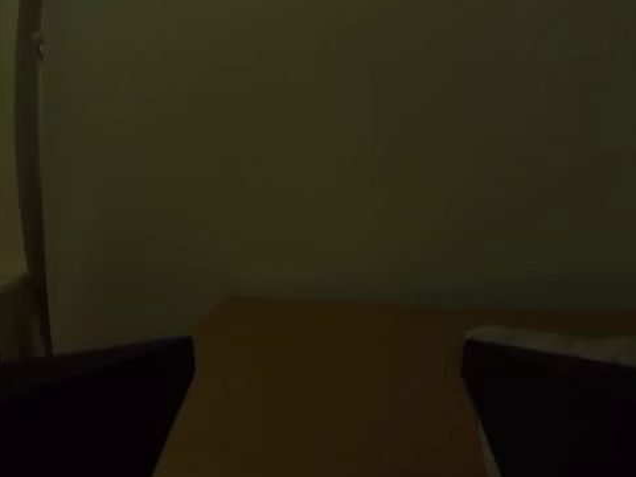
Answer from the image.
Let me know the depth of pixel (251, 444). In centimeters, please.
29.4 centimeters

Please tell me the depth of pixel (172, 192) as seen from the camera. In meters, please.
0.630 meters

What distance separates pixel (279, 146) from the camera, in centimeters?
58.8 centimeters

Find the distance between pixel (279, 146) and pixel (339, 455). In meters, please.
0.410 meters

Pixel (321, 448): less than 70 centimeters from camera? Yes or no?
Yes

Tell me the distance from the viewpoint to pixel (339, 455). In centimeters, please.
28.4 centimeters

